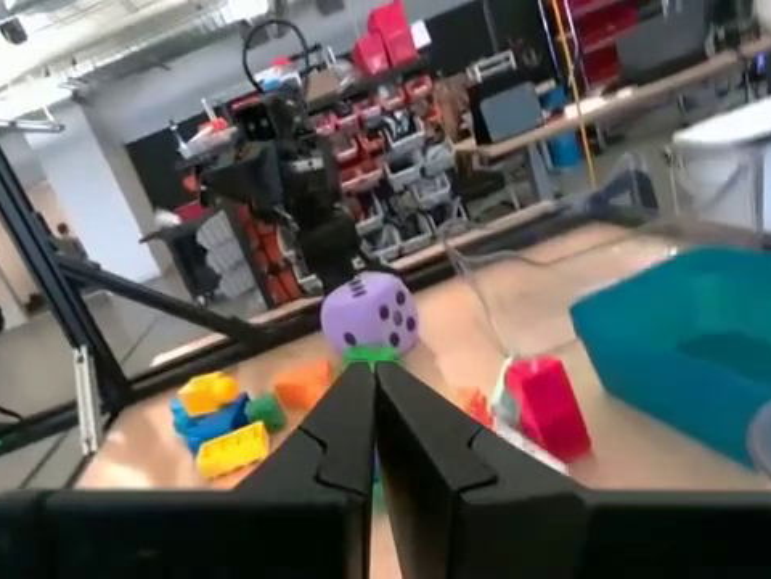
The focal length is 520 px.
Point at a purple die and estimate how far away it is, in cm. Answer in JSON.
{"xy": [368, 311], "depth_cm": 54.1}
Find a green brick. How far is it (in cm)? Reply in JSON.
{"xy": [264, 410], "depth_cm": 50.9}
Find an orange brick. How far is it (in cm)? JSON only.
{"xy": [304, 380], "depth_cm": 53.0}
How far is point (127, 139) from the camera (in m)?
4.81
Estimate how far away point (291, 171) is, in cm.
53.9
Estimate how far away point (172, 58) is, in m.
4.61
